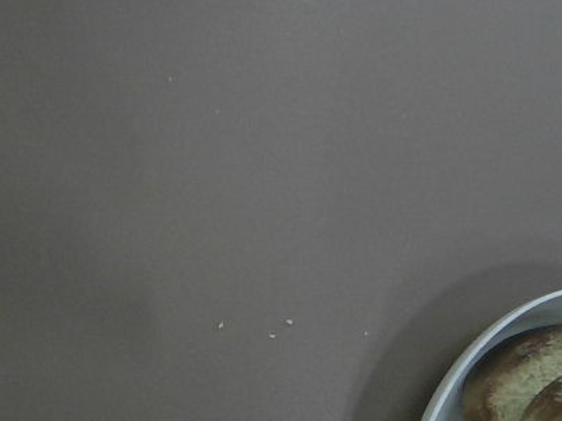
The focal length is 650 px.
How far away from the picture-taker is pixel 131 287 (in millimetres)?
246

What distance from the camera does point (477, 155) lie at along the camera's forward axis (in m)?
0.300

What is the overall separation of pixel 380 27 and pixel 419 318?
13.1cm

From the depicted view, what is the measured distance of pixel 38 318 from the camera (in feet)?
0.772

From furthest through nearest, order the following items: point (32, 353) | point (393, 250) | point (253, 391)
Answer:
1. point (393, 250)
2. point (253, 391)
3. point (32, 353)

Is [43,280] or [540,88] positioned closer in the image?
[43,280]

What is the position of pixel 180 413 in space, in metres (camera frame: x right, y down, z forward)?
(-0.038, 0.077, 0.249)

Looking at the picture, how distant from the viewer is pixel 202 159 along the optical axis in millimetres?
258

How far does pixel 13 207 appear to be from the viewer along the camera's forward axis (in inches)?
9.23

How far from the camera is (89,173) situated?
0.243m

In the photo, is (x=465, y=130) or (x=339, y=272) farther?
(x=465, y=130)

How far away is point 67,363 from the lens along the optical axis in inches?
9.35

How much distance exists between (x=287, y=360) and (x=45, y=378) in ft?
0.300

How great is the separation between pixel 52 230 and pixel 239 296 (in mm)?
74

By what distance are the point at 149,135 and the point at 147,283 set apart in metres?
0.056

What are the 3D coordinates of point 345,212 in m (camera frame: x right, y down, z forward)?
(0.027, 0.001, 0.276)

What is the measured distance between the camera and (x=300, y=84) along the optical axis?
273 millimetres

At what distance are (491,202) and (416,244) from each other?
0.045m

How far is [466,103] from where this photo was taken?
300mm

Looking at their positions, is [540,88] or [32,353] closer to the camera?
[32,353]

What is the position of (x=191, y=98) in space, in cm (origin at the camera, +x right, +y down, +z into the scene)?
(-3.5, -4.4, 25.8)

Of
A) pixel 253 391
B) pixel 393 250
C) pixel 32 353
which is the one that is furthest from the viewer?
pixel 393 250

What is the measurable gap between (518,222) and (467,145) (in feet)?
0.147
